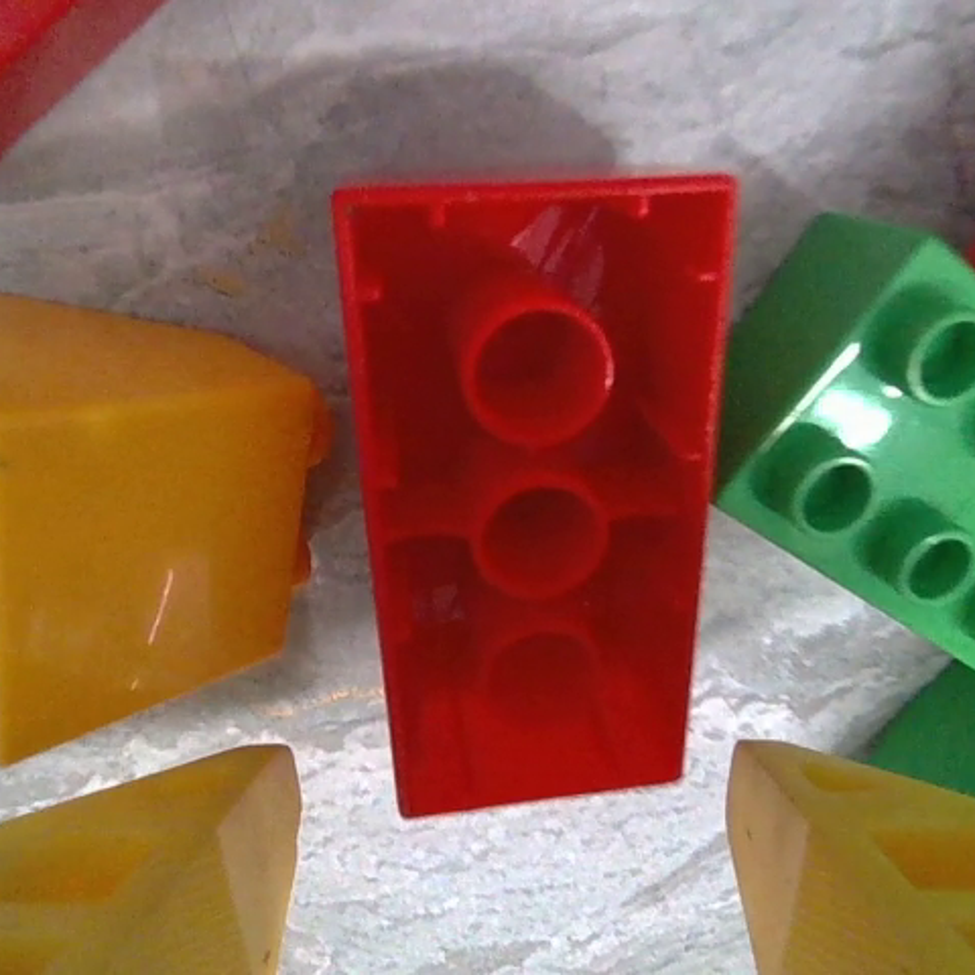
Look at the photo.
offset from gripper axis to the upturned red brick at (x=531, y=518) - right by 0.00 m, up by 0.04 m
offset from gripper axis to the green brick at (x=937, y=510) - right by 0.04 m, up by 0.03 m
offset from gripper axis to the orange brick at (x=63, y=529) - left by 0.03 m, up by 0.04 m
